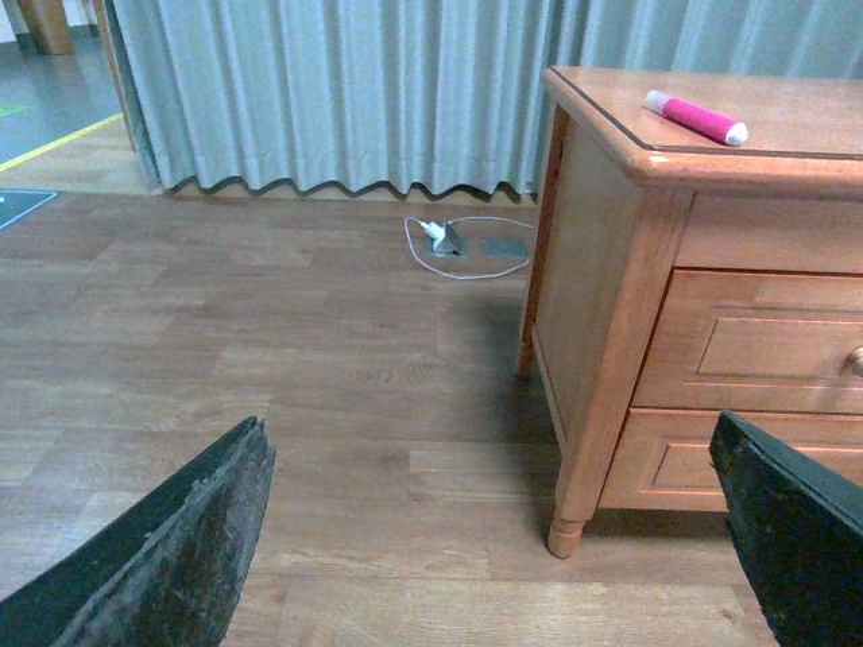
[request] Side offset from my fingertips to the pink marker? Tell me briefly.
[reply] Around 200 mm right.
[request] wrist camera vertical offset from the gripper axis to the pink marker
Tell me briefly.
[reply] Around 4 mm up, I think.
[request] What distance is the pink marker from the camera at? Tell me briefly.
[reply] Approximately 387 mm.
